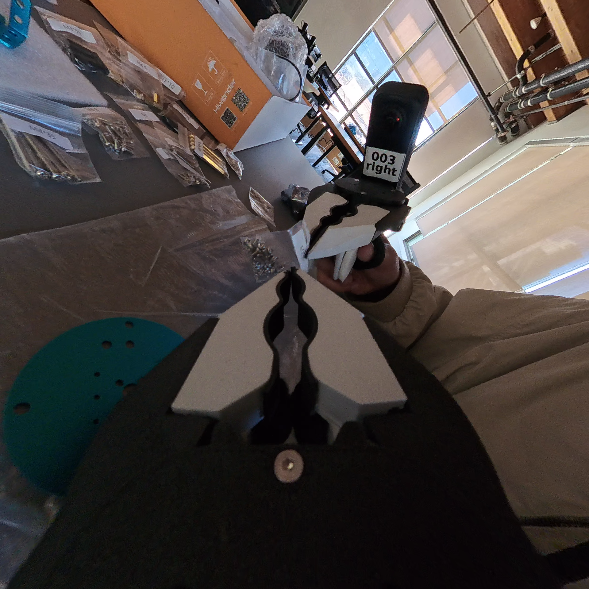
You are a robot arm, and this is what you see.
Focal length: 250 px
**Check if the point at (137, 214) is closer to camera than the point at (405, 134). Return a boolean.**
True

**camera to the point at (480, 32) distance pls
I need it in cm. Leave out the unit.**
396.8

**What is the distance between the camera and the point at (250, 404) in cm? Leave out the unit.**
6.7

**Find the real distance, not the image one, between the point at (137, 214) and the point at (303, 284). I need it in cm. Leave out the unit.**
13.7

